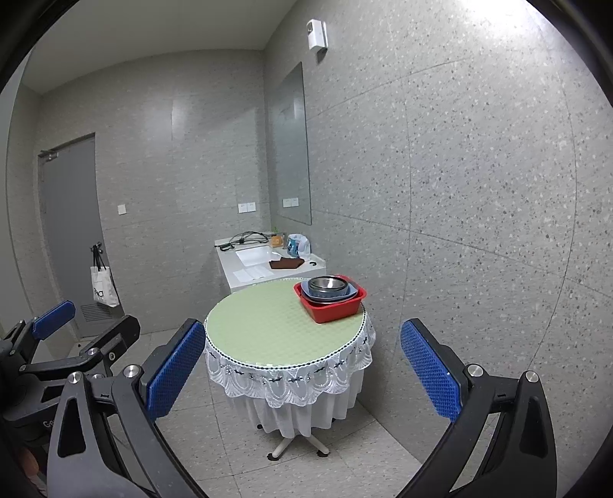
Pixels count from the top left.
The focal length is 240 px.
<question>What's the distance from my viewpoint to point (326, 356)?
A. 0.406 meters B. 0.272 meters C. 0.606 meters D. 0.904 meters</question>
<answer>C.</answer>
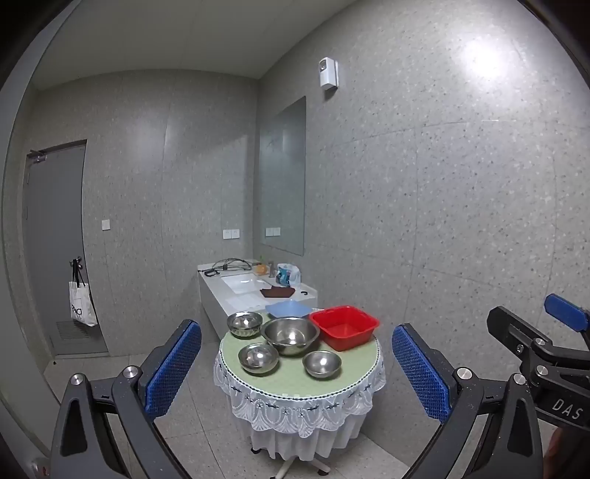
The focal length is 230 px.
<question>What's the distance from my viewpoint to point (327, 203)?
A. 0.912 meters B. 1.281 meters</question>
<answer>B.</answer>
